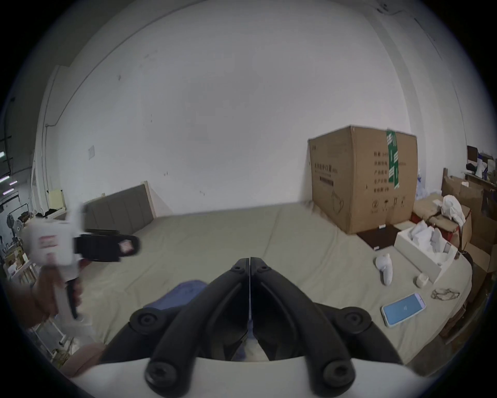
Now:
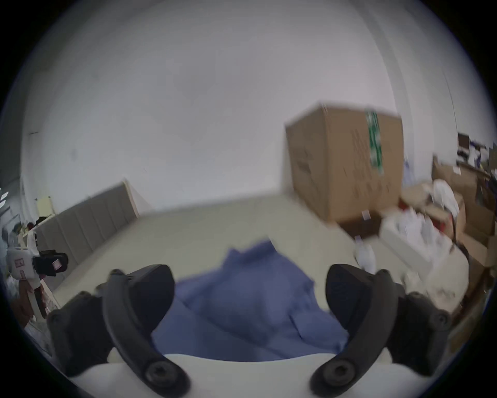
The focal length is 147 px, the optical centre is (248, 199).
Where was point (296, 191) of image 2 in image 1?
[316, 204]
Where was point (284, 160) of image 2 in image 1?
[305, 173]
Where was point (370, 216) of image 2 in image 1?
[386, 228]
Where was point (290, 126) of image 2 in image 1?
[315, 143]
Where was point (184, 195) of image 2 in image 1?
[205, 201]
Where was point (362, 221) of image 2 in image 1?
[379, 232]
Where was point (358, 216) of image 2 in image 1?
[376, 228]
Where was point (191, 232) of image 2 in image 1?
[216, 237]
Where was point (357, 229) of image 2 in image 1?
[375, 240]
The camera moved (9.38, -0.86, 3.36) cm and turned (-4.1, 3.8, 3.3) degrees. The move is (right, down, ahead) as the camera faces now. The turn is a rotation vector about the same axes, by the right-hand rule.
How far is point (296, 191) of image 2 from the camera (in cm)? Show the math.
Match in image 1: (316, 204)
Lens distortion: small
Without the rotation = (316, 204) rotated by (4.1, -3.8, -3.3) degrees = (304, 190)
Disparity in x = 304 - 296 = 8 px, too small to triangulate
Depth by eye ≈ 107.2 cm
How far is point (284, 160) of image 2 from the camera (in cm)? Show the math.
Match in image 1: (305, 173)
Lens distortion: small
Without the rotation = (305, 173) rotated by (4.1, -3.8, -3.3) degrees = (293, 160)
Disparity in x = 293 - 284 = 9 px, too small to triangulate
Depth by eye ≈ 110.4 cm
